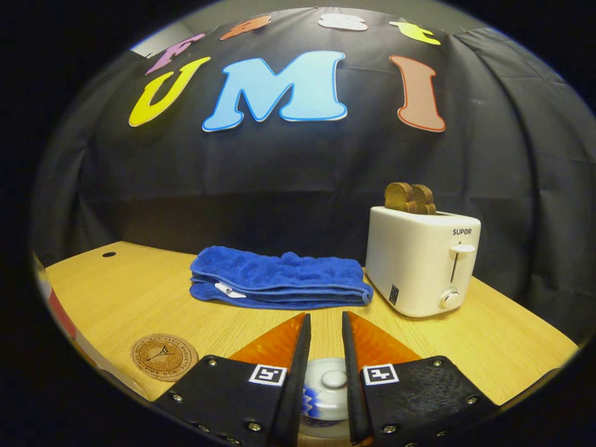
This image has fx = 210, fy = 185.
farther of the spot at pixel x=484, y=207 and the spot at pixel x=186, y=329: The spot at pixel x=484, y=207.
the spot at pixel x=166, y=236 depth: 49.0 cm.
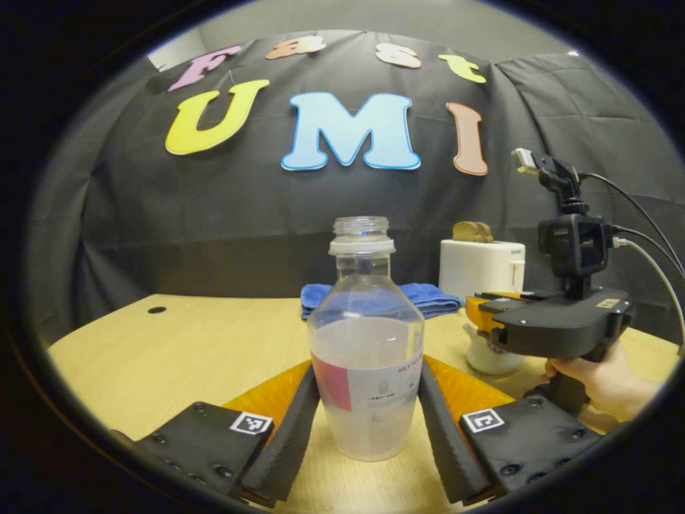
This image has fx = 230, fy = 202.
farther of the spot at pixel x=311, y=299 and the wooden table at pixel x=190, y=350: The spot at pixel x=311, y=299.
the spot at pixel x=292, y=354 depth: 30.6 cm.
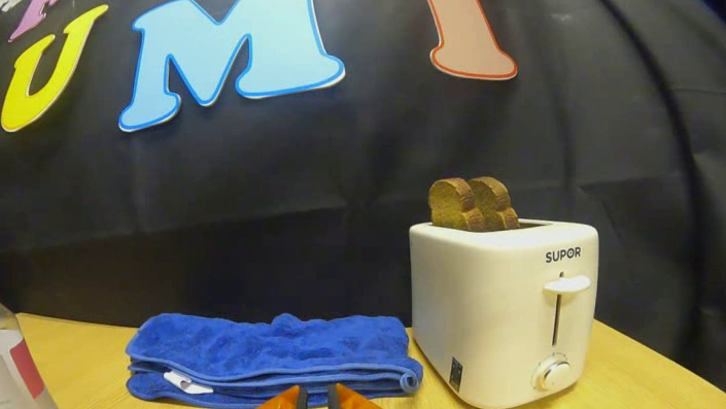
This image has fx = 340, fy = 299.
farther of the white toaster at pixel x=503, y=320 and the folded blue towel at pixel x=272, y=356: The folded blue towel.
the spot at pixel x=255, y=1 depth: 43.8 cm.
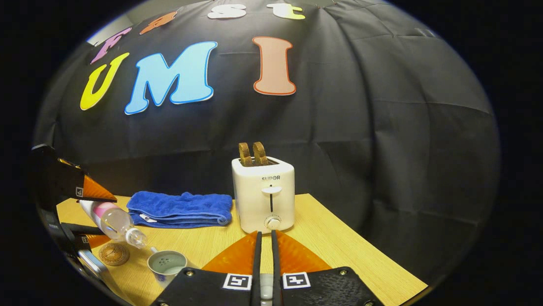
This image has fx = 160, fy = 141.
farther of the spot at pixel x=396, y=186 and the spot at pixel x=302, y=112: The spot at pixel x=302, y=112.
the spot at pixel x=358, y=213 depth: 47.8 cm.
